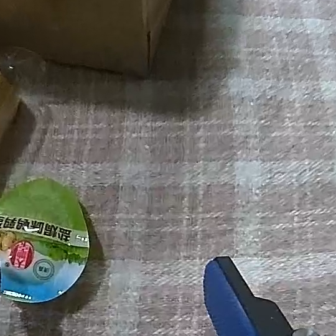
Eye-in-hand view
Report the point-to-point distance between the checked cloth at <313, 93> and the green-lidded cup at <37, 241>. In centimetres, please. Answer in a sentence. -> The Euclidean distance from the checked cloth at <313, 93> to the green-lidded cup at <37, 241> measures 13.5 cm.
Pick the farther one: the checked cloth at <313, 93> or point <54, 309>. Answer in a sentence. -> Given the checked cloth at <313, 93> and point <54, 309>, the farther one from the lens is the checked cloth at <313, 93>.
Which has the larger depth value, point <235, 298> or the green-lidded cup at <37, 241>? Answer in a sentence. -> Depth comparison of point <235, 298> and the green-lidded cup at <37, 241>: the farther is the green-lidded cup at <37, 241>.
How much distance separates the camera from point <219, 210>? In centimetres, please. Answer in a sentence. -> Point <219, 210> has a depth from the camera of 14.9 cm.
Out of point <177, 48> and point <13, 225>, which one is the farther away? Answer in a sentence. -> For point <177, 48> versus point <13, 225>, the deeper object is point <177, 48>.
